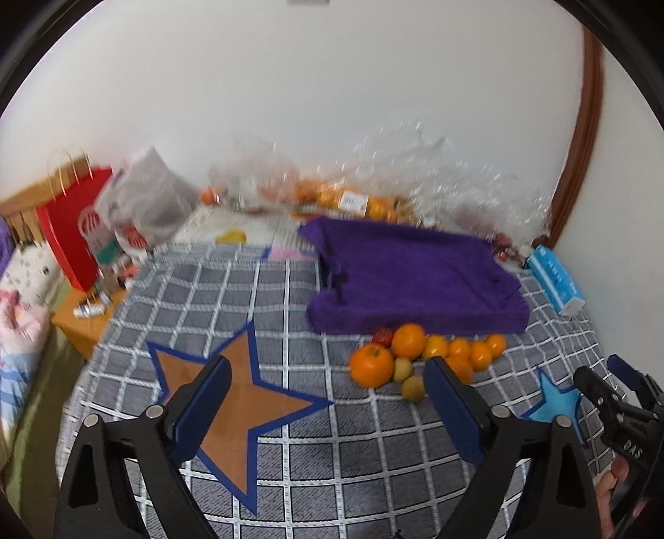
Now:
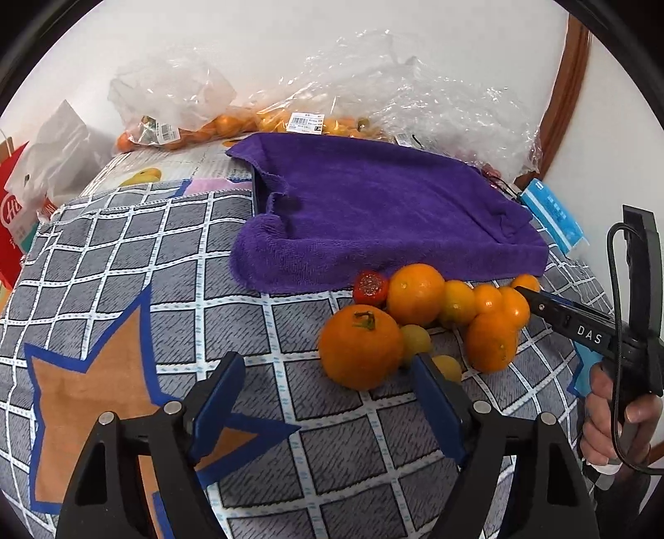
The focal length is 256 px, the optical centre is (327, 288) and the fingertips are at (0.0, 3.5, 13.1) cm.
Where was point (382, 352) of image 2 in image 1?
[381, 369]
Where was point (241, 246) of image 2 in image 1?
[312, 307]
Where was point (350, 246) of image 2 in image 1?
[373, 312]
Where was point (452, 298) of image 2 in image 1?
[432, 345]
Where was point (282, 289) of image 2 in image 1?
[333, 331]
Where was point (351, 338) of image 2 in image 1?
[367, 360]
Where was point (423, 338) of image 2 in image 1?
[406, 366]
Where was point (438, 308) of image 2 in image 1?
[421, 350]
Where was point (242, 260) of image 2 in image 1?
[312, 315]
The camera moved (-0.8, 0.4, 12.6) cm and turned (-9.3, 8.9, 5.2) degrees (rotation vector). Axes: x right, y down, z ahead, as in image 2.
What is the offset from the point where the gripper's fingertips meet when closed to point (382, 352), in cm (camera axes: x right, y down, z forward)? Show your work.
Same point in image 1: (381, 369)
Lens distortion: small
Corrected for the turn = (381, 369) rotated by (9.3, -8.9, -5.2) degrees = (344, 321)
Shift in x = 344 - 382 = -38 px
Pixels from centre = 344 - 327 = 17 px
Depth = (focal length * move right - pixels from centre * move ahead) / shift = (256 * (-0.8) - 17 * 12.6) / (-38) = (-204.8 - 214.2) / (-38) = -419 / (-38) = 11.0 cm
Right of the camera ~ 2.4 cm
Down from the camera ~ 2.9 cm
From the fingertips = (right, down, depth) - fingertips = (2.4, 2.9, 11.0) - (0.0, 3.5, 13.1) = (2.4, -0.6, -2.1) cm
Is that point where the fingertips would close? maybe
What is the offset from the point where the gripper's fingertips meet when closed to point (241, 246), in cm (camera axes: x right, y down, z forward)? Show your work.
Same point in image 1: (312, 307)
Lens distortion: too large to triangulate
Depth by eye ~ 13.9 cm
Right of the camera ~ -4.9 cm
Down from the camera ~ -2.4 cm
From the fingertips = (right, down, depth) - fingertips = (-4.9, -2.4, 13.9) - (0.0, 3.5, 13.1) = (-4.9, -5.9, 0.8) cm
Is that point where the fingertips would close? no
